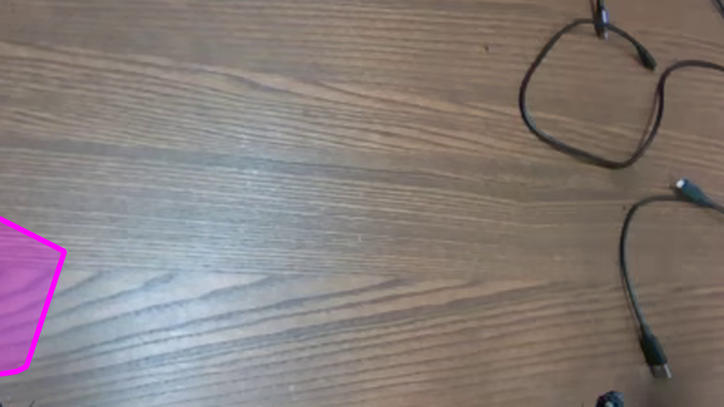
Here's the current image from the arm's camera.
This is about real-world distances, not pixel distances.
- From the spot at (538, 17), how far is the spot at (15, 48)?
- 19.0 inches
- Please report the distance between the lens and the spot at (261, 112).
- 18.3 inches
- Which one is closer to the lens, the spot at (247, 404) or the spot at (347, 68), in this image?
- The spot at (247, 404)
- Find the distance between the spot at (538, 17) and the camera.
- 24.5 inches
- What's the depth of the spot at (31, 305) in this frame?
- 14.2 inches
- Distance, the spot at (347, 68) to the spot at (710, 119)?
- 17.1 inches
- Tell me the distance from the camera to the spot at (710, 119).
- 27.2 inches
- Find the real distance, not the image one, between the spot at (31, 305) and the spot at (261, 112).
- 8.6 inches
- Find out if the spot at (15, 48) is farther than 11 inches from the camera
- Yes
